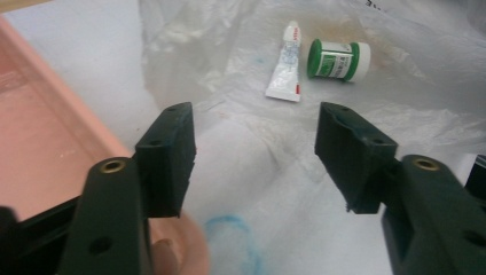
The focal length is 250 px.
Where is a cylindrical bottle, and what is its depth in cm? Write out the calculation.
Position in the image: (338, 60)
Opposite edges: (309, 58), (369, 62)
Apparent span = √((369 − 309)² + (62 − 58)²) = 60 px
Actual span ≈ 6.0 cm
Distance = focal length × actual span / apparent span = 250 × 6.0 / 60 = 25.0 cm
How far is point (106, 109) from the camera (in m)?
0.22
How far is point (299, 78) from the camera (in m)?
0.27
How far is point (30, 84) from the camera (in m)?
0.23
